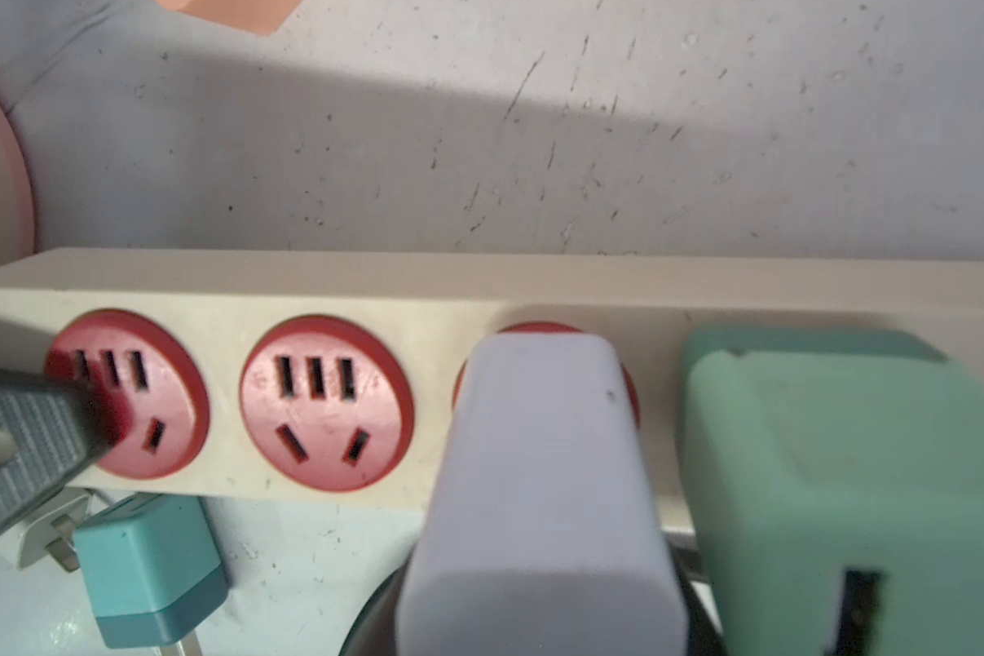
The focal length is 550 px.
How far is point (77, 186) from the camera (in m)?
0.211
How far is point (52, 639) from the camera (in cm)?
26.4
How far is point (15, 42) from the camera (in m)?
0.210
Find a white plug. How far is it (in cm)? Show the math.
Pixel: (541, 611)
Edges: (418, 542), (663, 542)
Apparent size = 663 - 418 = 245 px
Actual size ≈ 2.7 cm
Distance = focal length × actual size / apparent size = 550 × 2.7 / 245 = 6.1 cm
